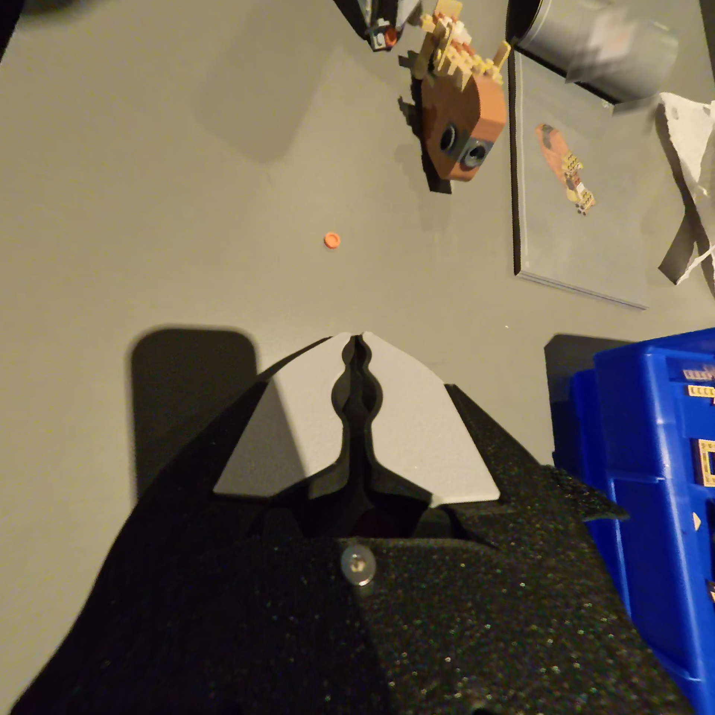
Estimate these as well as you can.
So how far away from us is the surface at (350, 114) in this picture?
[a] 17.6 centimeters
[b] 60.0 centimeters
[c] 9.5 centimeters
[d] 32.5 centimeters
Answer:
a
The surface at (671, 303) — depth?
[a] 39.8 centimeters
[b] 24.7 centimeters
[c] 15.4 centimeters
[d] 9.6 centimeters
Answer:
b
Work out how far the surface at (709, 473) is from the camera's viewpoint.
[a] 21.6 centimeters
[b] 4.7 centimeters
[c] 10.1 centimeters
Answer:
a
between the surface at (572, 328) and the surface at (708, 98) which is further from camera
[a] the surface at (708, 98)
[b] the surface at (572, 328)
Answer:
a
